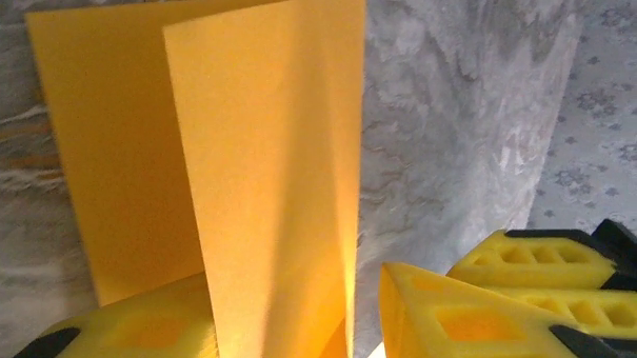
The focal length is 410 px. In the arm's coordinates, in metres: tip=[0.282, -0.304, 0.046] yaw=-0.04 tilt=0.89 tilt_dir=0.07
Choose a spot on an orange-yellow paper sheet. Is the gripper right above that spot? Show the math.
Orange-yellow paper sheet: at (205, 115)
Spot straight below the gripper: (219, 234)
Error right in the picture ~ -0.023 m
Error up in the picture ~ 0.046 m
Picture right, in the arm's axes = (cos(yaw), sin(yaw)) = (cos(-0.04), sin(-0.04)) = (0.999, -0.040)
Picture up, in the arm's axes = (-sin(yaw), cos(yaw)) = (0.040, 0.999)
Move = error right * picture right + error up * picture up = -0.023 * (0.999, -0.040) + 0.046 * (0.040, 0.999) = (-0.021, 0.047) m
Target = tip + move = (0.282, -0.304) + (-0.021, 0.047) = (0.261, -0.257) m
Distance to move = sqrt((-0.021)**2 + 0.047**2) = 0.051 m
Lined up (within 0.02 m)? 0.051 >= 0.02, so no
